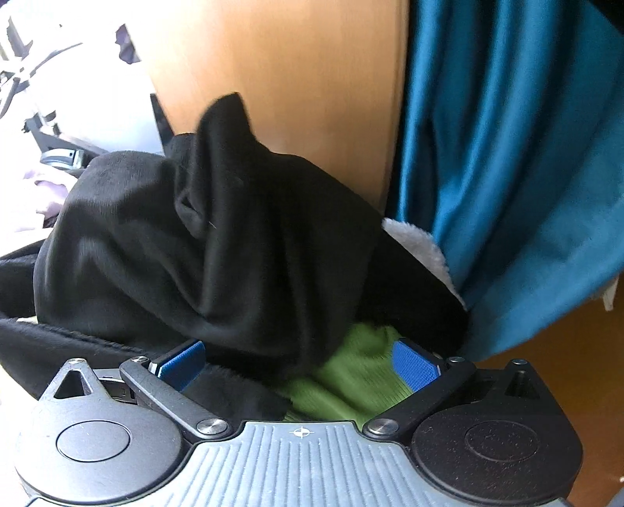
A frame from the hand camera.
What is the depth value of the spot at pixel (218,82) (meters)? about 0.270 m
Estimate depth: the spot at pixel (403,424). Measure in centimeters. about 5.7 cm
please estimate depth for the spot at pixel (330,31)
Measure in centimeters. about 20.0 cm
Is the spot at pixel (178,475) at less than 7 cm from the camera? yes
